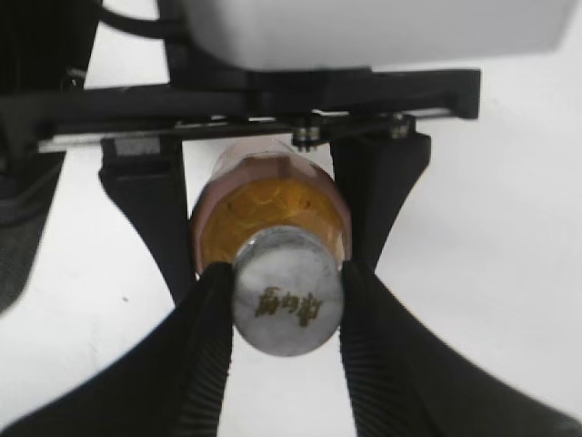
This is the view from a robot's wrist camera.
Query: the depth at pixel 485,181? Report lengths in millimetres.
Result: 351 millimetres.
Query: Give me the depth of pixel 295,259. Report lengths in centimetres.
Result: 10.7 centimetres.
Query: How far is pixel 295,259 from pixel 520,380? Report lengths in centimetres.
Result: 36.9 centimetres.
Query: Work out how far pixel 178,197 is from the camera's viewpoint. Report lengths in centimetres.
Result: 13.9 centimetres.
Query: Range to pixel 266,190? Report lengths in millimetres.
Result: 140 millimetres.
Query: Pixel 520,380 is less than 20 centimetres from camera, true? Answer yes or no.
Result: No.
